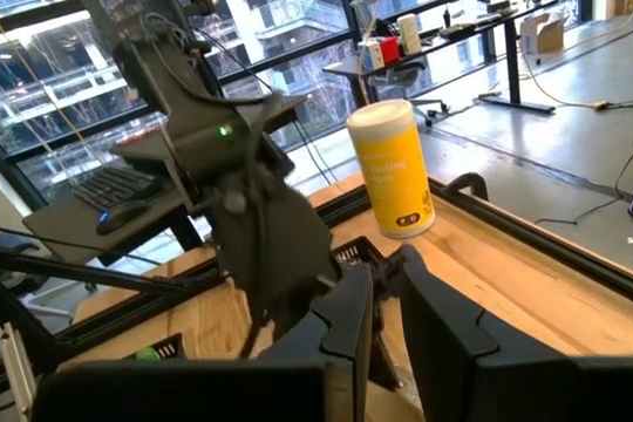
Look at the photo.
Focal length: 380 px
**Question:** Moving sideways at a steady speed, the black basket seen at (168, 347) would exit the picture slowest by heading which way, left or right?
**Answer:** Right.

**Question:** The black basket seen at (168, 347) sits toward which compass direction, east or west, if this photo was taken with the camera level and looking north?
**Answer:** West.

